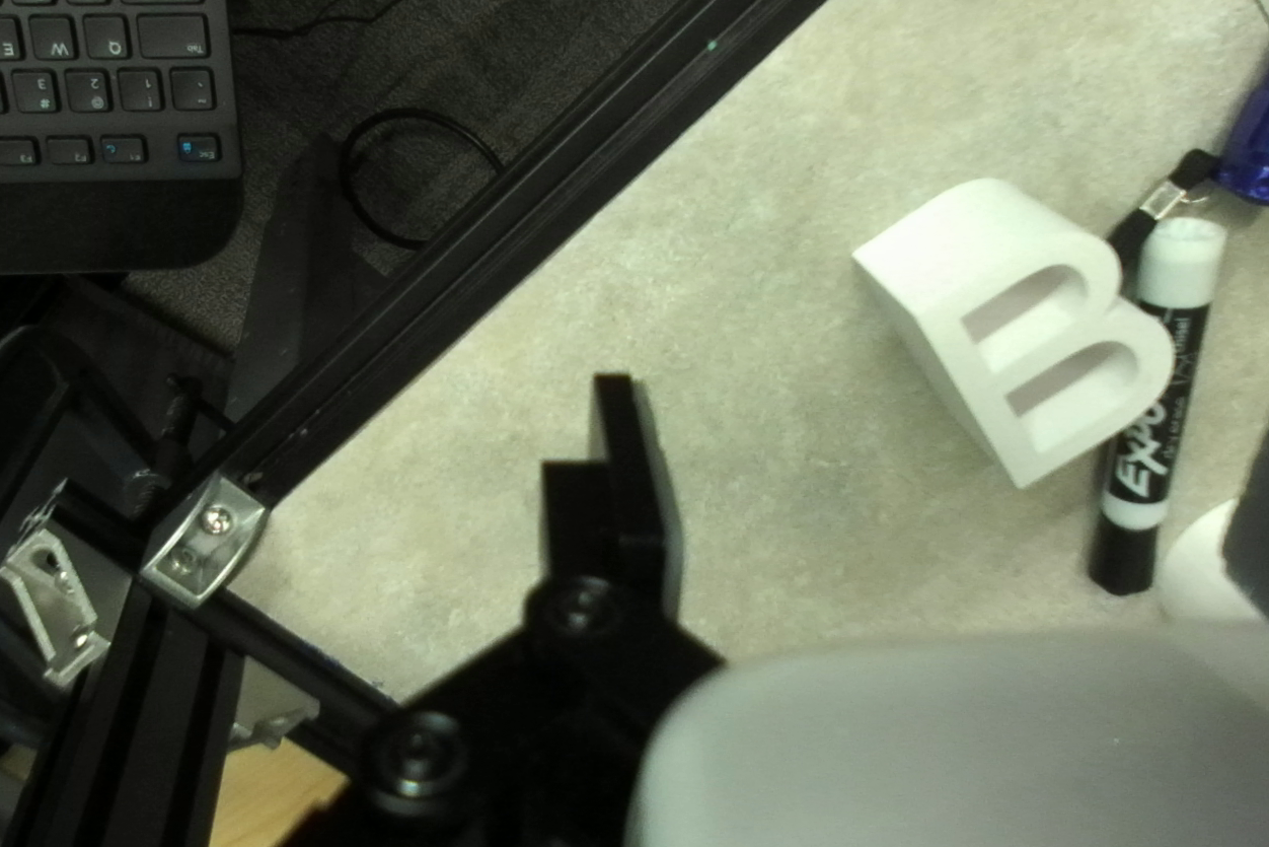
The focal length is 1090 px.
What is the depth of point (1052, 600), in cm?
35.2
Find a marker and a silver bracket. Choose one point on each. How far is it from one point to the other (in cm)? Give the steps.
Marker: pixel (1186, 240), depth ≈ 27.7 cm
Silver bracket: pixel (213, 530), depth ≈ 31.1 cm
Difference across the image ≈ 26.8 cm
Depth difference = 31.1 − 27.7 = 3.4 cm
Total distance = √(difference across the image² + depth difference²) = √(26.8² + 3.4²) = 27.0 cm
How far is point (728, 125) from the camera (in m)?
0.267
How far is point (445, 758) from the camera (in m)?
0.096
